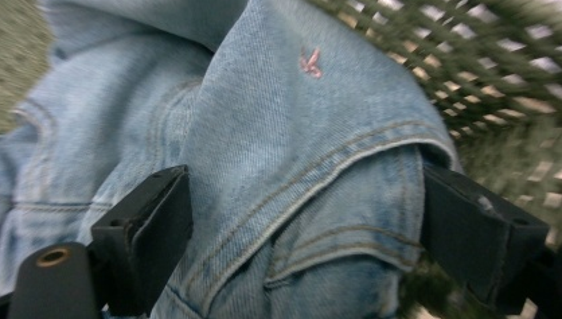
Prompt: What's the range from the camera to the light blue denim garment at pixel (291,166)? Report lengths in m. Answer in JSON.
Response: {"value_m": 0.090}

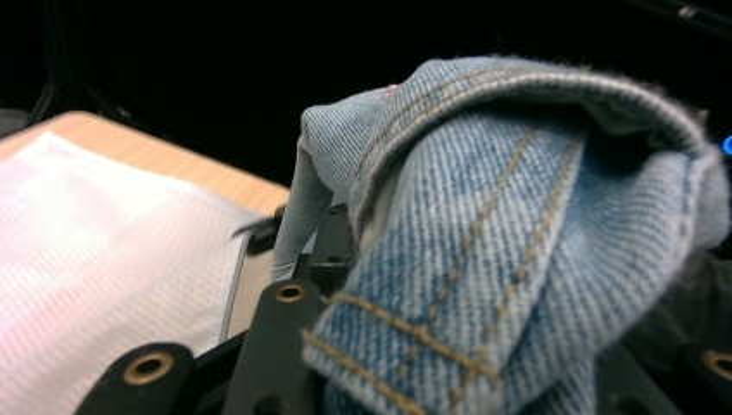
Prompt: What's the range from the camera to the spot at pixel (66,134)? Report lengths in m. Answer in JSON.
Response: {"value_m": 0.514}

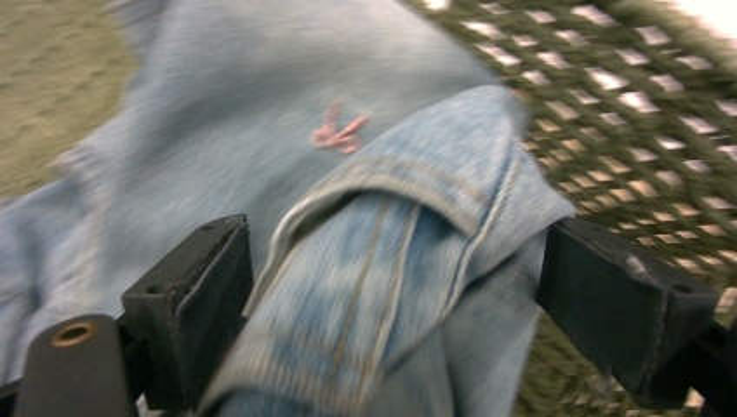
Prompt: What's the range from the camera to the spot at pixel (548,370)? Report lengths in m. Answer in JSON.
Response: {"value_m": 0.178}

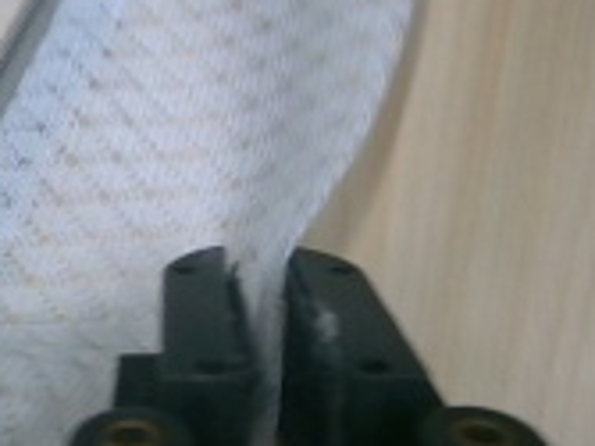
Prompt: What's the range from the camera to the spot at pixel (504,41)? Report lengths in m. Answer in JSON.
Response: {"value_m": 0.149}

